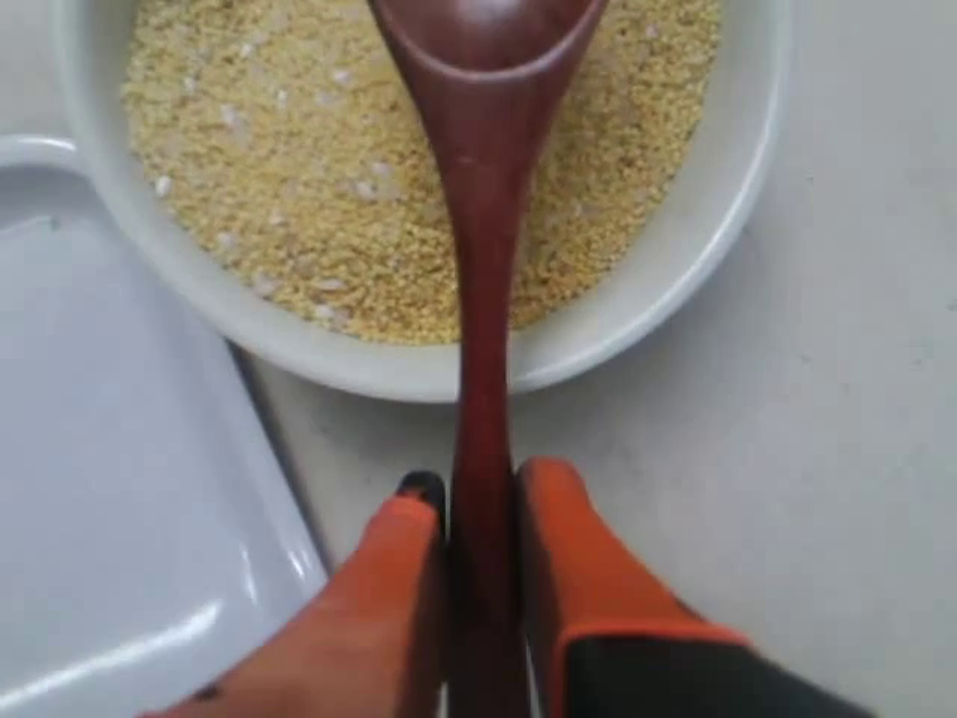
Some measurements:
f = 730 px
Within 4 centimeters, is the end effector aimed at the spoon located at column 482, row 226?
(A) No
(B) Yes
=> (A) No
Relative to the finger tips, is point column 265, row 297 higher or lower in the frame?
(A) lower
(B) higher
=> (B) higher
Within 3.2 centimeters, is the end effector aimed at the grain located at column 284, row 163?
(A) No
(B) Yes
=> (A) No
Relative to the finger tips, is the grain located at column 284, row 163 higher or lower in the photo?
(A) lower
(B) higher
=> (B) higher
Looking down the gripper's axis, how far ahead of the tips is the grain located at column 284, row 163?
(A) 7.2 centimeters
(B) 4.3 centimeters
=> (B) 4.3 centimeters
